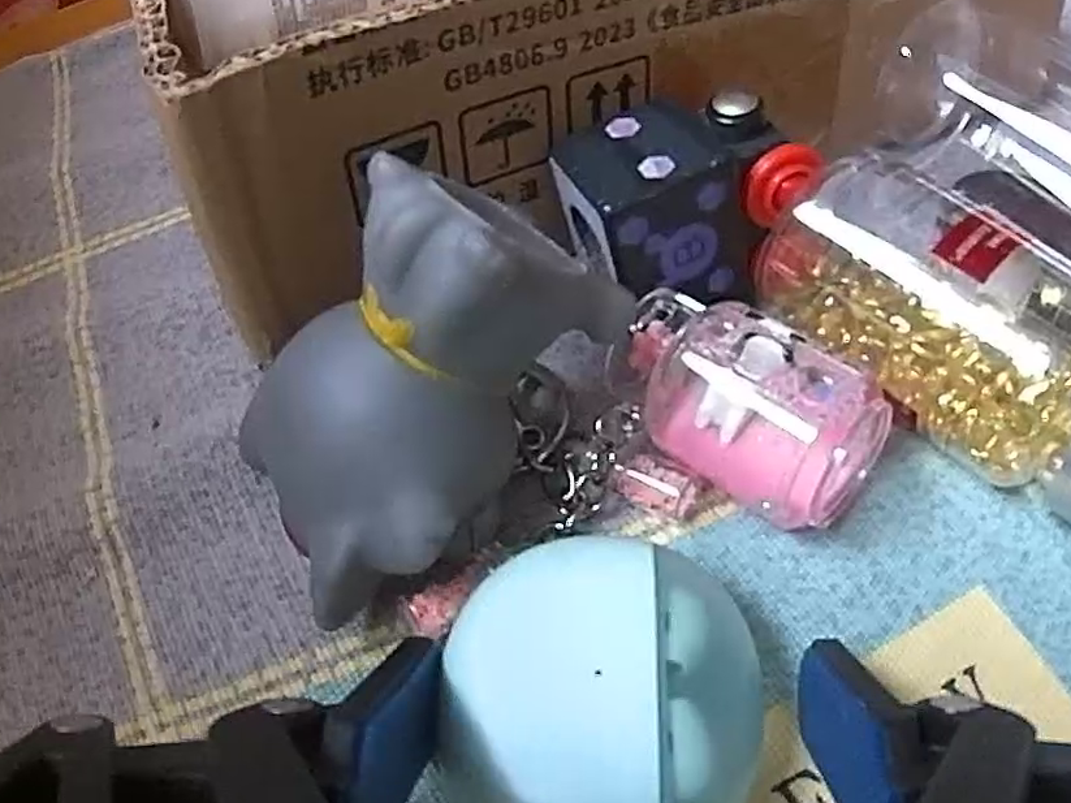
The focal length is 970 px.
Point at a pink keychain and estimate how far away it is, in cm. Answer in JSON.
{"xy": [755, 421], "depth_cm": 17.1}
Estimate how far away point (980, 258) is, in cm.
17.4
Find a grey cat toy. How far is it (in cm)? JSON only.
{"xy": [405, 389], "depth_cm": 15.5}
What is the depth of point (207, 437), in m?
0.195
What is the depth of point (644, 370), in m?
0.184
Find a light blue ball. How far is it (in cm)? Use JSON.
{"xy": [599, 713], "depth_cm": 12.4}
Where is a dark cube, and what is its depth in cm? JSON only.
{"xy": [648, 207], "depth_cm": 18.0}
